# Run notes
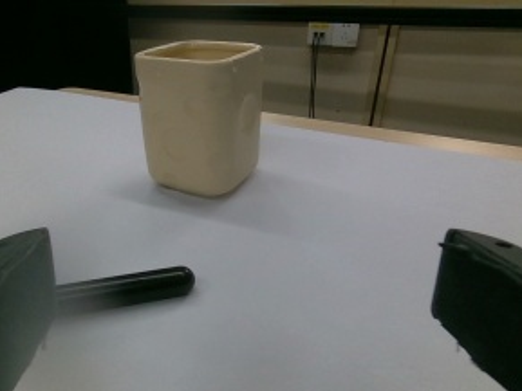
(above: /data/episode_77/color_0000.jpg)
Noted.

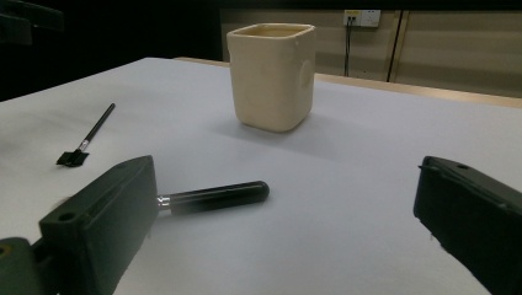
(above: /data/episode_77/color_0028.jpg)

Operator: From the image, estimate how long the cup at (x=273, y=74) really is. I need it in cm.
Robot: 13.4 centimetres
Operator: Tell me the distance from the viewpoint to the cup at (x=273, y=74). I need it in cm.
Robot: 27.2 centimetres
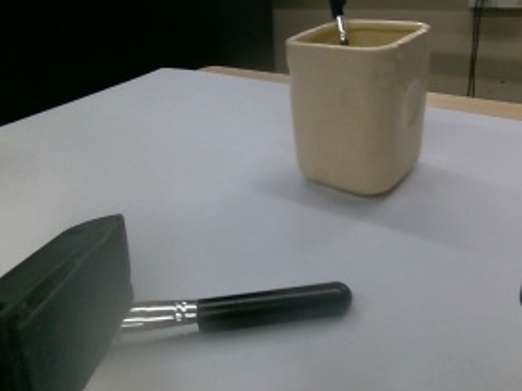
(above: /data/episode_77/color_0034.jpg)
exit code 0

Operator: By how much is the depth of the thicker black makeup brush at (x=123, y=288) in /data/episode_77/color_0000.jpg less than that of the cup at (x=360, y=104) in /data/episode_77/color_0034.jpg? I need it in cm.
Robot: 4.3 centimetres
